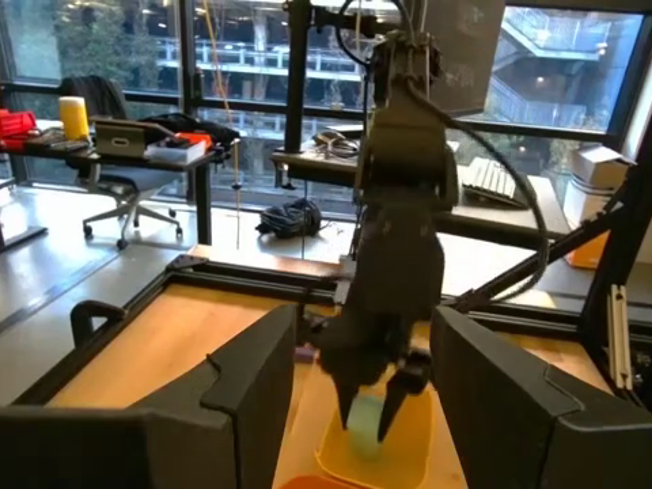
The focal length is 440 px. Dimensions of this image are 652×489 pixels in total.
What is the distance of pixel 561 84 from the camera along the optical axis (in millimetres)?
3116

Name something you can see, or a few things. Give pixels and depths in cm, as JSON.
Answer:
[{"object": "yellow tray", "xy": [409, 442], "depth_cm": 45.7}, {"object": "held mint block", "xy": [366, 414], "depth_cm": 42.7}]

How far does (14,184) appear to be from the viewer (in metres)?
3.886

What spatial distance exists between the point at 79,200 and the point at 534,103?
3.869 metres

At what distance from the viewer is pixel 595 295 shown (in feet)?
2.260

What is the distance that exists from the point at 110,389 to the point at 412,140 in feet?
1.550

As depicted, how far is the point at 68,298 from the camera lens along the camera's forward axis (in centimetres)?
244.7

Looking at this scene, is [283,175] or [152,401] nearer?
[152,401]

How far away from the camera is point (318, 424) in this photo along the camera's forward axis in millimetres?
522

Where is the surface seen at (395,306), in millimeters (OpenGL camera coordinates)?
(54, -48, -339)

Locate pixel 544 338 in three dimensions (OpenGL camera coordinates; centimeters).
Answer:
(36.0, -15.6, -72.1)

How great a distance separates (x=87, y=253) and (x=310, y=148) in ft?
7.712

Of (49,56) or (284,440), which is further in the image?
(49,56)

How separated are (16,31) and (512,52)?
3.907 m

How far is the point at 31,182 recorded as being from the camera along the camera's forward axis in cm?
391.9

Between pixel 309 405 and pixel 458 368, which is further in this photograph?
pixel 309 405

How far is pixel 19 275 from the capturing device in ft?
8.720

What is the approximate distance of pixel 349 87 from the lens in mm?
3286
